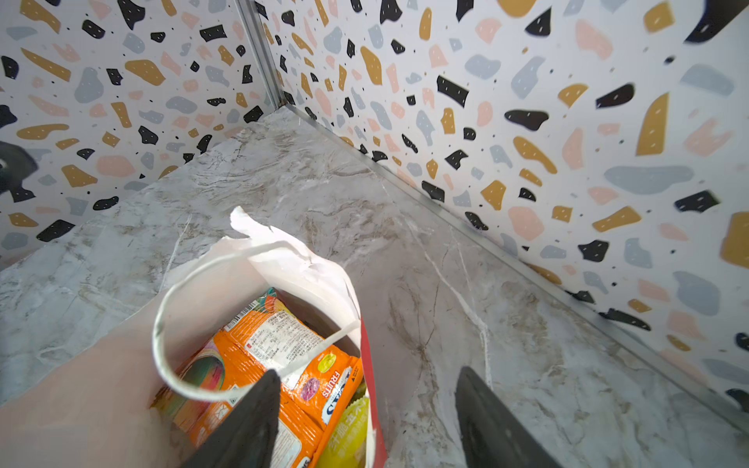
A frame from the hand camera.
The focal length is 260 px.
During a left-to-right gripper sweep in the camera's view, is the orange packet at column 263, row 344 reached before or after the gripper's present spot? Answer in JSON.

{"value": "before"}

In top-left-origin pixel coordinates, would checking whether the y of the orange packet at column 263, row 344 is below the y of the yellow-green packet at column 348, row 438 numerically return true? Answer in JSON.

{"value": "yes"}

